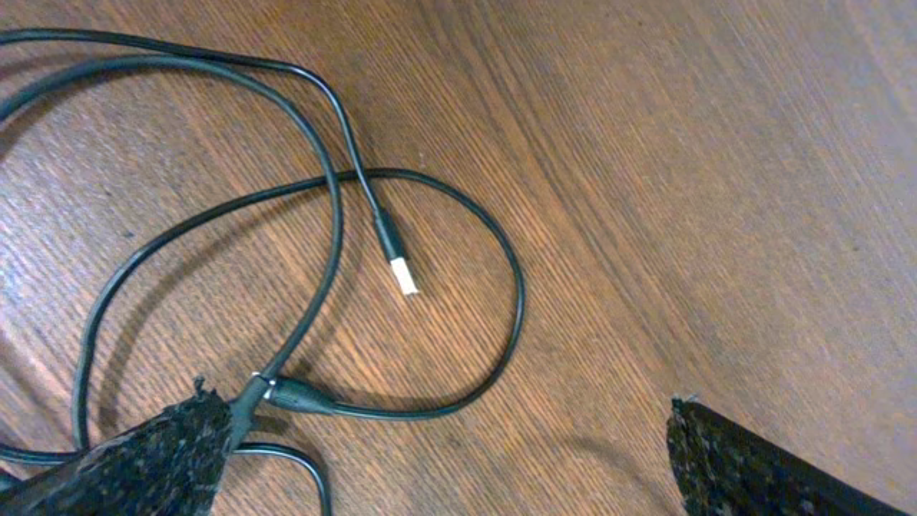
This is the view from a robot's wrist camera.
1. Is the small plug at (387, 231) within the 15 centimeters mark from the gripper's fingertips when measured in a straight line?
yes
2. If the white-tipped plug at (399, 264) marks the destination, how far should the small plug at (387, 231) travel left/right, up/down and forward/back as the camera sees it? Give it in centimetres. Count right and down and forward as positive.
+0.4, +1.2, +0.0
